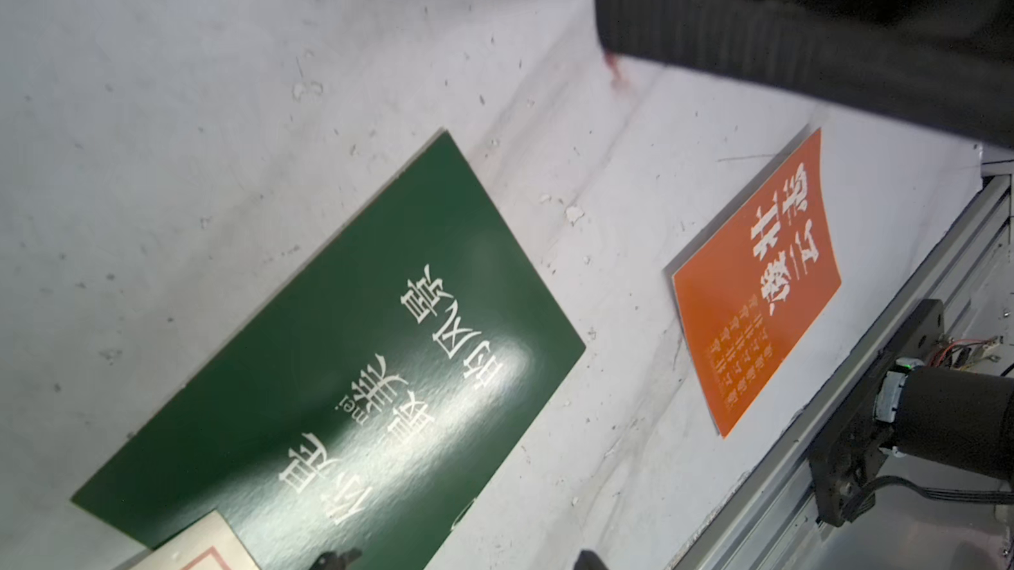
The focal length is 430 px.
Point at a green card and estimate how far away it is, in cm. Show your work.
Location: (344, 427)
Edges: (257, 314), (459, 516)
Apparent size = sqrt((459 - 257)^2 + (516 - 314)^2) = 286 px
Real size ≈ 9.9 cm
Depth = focal length * real size / apparent size = 430 * 9.9 / 286 = 14.9 cm
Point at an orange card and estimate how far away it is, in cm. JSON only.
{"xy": [756, 285], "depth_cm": 23.7}
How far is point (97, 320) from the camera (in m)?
0.105
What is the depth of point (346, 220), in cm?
13.0
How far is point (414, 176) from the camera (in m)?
0.138
